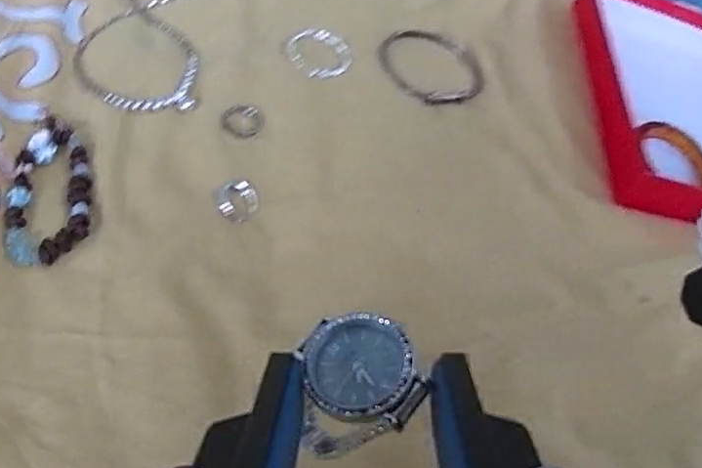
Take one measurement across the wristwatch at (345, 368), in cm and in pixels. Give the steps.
Physical size ≈ 2.7 cm
Edge pixels: (325, 320), (375, 437)
Size in pixels = √((375 − 325)² + (437 − 320)²) = 127 px
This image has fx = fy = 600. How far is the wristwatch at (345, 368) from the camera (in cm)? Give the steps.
Distance = focal length × physical size / size in pixels = 600 × 2.7 / 127 = 12.8 cm
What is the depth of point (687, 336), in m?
0.306
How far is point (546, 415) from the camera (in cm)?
26.2
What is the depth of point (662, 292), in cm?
31.9
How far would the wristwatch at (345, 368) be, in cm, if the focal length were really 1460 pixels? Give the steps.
Distance = focal length × physical size / size in pixels = 1460 × 2.7 / 127 = 31.0 cm
